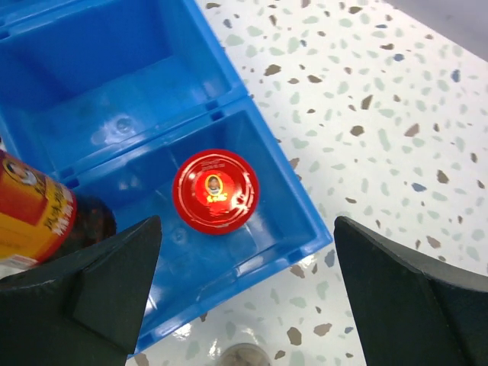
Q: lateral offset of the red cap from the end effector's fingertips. Maybe 0.024 metres to the left.
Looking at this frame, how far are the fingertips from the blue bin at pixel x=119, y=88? 0.315 metres away.
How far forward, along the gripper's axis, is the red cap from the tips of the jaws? Approximately 0.064 metres.
